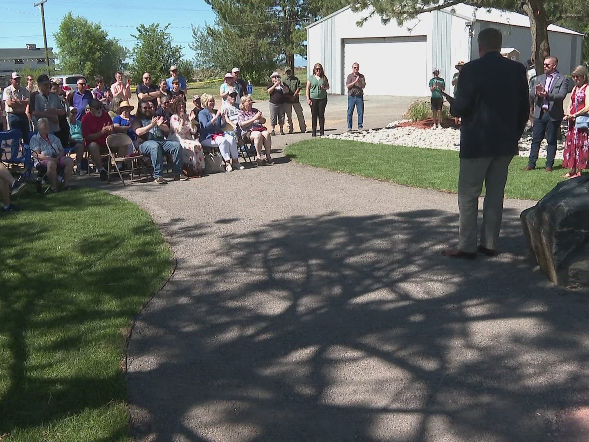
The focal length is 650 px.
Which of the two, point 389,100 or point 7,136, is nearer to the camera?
point 7,136

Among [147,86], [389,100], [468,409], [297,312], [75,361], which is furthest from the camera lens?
[389,100]

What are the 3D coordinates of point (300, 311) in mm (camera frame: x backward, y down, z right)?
(-4973, 689, 45)

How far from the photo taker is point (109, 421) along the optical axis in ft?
11.5

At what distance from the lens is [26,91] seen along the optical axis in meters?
13.3

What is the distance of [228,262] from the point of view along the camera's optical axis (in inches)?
244

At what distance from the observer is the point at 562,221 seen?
501 cm

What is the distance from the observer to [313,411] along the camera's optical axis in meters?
3.60

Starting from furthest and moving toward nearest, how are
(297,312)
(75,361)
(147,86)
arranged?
(147,86), (297,312), (75,361)

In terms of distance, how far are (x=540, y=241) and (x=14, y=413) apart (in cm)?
407

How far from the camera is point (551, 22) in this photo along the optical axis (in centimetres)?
1469

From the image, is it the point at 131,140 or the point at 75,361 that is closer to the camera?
the point at 75,361

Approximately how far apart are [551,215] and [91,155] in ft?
26.8

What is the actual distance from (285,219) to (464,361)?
391cm

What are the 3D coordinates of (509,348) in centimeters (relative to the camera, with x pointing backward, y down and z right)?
(-425, 82, 139)

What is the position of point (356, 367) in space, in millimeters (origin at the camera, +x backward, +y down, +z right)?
(-4067, 912, 385)

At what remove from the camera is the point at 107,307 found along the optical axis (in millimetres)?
5059

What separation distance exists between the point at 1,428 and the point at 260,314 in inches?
79.7

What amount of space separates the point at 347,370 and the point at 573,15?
12876mm

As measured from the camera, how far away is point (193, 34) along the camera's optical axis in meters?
45.6

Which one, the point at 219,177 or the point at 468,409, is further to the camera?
the point at 219,177

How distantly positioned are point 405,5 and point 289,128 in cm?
416

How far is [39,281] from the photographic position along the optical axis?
5691mm
